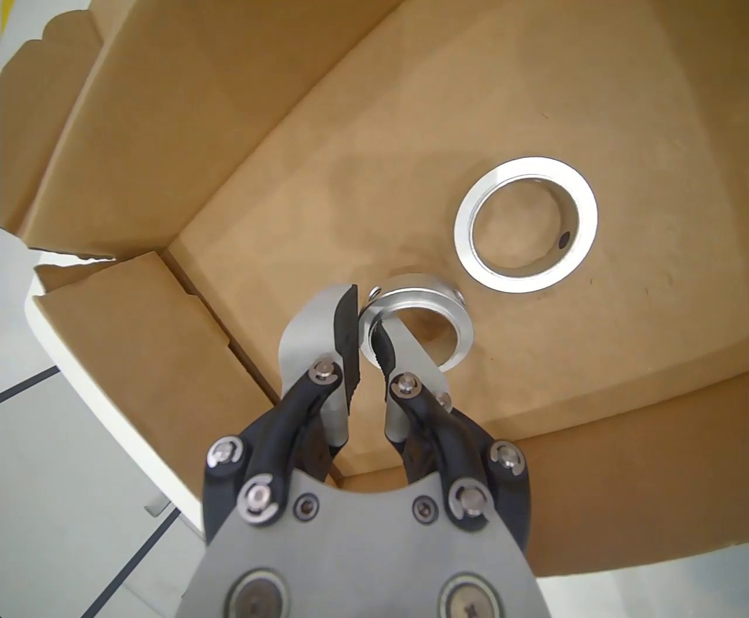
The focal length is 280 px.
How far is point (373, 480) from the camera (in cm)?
18.7
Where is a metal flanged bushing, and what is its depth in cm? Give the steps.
Position in the image: (573, 194)
Edge pixels: (454, 225), (597, 225)
Span in the image = 597 − 454 = 143 px
Real span ≈ 4.9 cm
Distance from the camera = focal length × real span / span in the image = 280 × 4.9 / 143 = 9.6 cm
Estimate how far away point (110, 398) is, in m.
0.14
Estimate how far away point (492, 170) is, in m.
0.10
